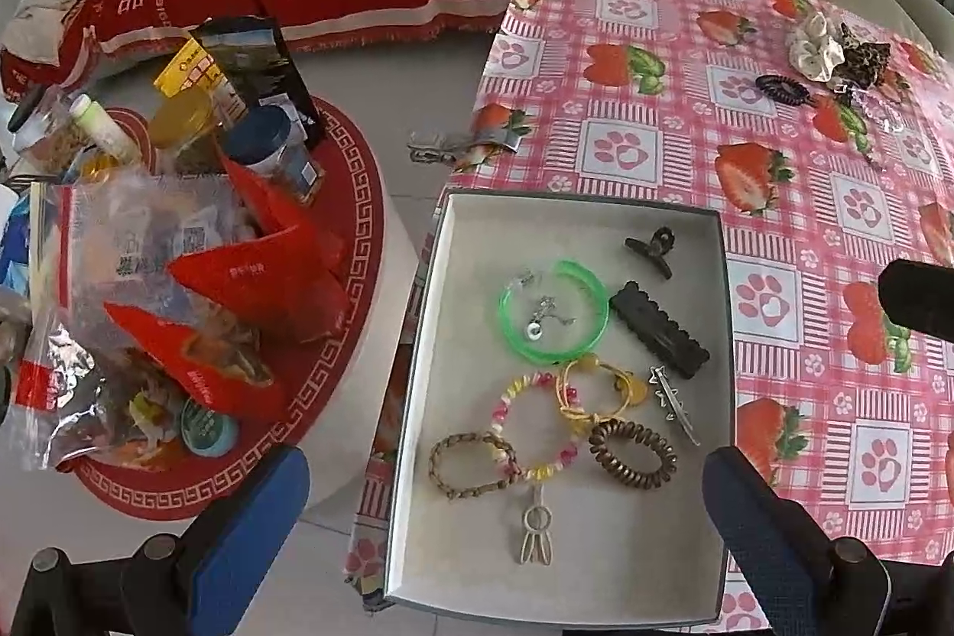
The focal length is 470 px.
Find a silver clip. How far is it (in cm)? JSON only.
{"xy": [670, 397], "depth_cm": 30.3}
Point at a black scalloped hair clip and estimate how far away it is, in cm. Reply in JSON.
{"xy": [632, 304], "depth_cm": 32.8}
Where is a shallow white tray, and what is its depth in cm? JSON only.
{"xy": [636, 559], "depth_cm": 26.9}
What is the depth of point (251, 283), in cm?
42.5
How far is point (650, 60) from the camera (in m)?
0.43
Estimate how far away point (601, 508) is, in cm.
28.4
